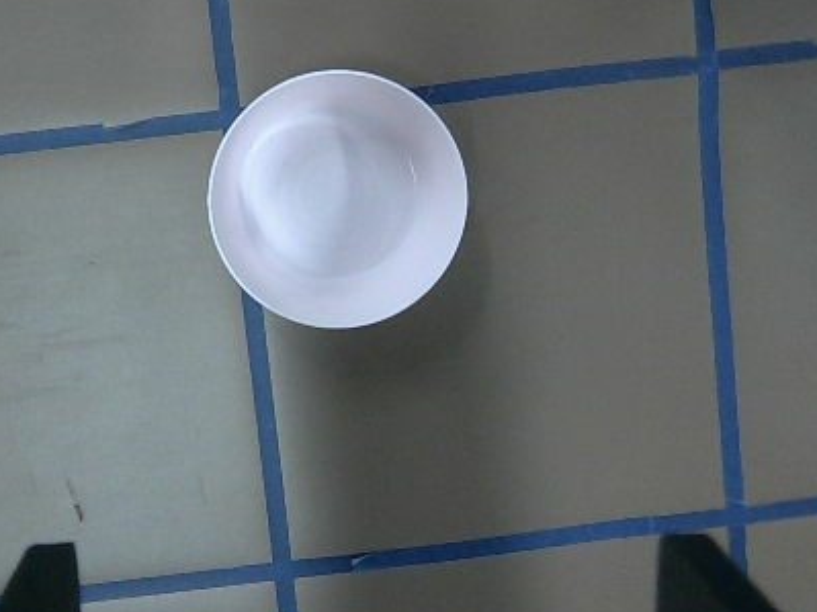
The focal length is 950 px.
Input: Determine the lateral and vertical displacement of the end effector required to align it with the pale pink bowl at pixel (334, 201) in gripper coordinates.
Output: right: 0.3 in, up: 1.2 in
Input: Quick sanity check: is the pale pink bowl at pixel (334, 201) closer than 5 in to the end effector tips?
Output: no
